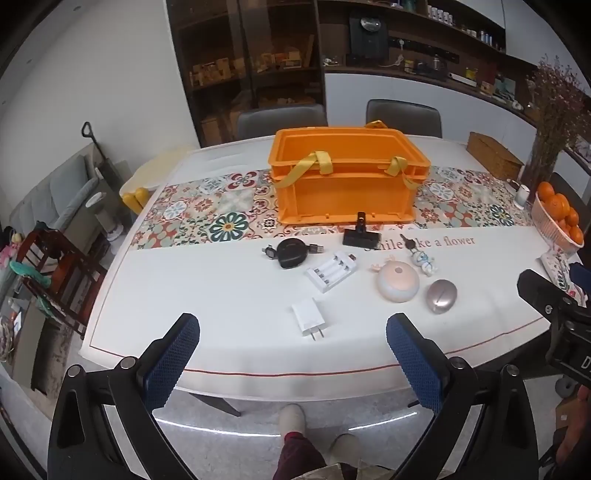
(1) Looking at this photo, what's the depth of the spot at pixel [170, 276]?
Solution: 16.1 in
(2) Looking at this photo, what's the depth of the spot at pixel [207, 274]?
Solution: 15.9 in
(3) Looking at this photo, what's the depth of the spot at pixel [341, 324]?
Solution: 12.5 in
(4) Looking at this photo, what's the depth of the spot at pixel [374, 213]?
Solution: 17.3 in
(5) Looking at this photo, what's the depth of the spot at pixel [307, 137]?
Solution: 18.8 in
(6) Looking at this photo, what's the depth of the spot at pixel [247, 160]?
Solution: 27.9 in
